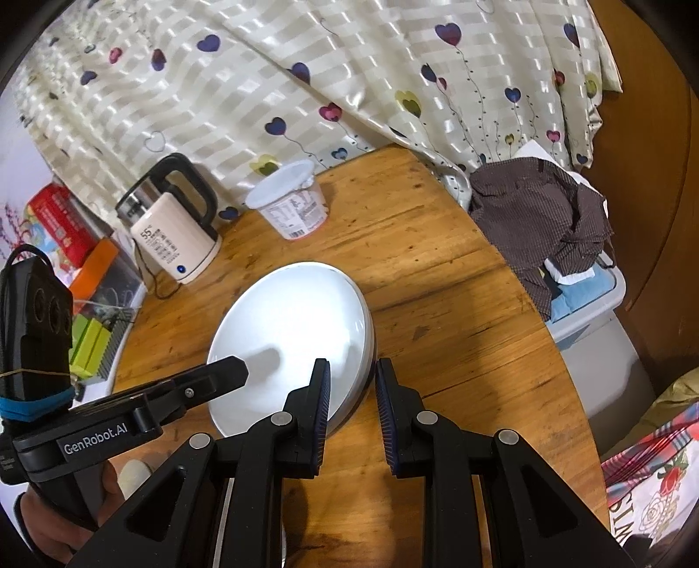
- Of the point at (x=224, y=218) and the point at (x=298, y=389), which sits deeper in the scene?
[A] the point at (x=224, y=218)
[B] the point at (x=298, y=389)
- A
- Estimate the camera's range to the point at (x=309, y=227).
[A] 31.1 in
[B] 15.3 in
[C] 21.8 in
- B
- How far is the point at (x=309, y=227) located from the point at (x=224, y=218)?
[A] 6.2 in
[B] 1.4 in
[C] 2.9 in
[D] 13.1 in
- D
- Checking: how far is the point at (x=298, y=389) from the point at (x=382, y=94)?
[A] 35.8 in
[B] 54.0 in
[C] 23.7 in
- C
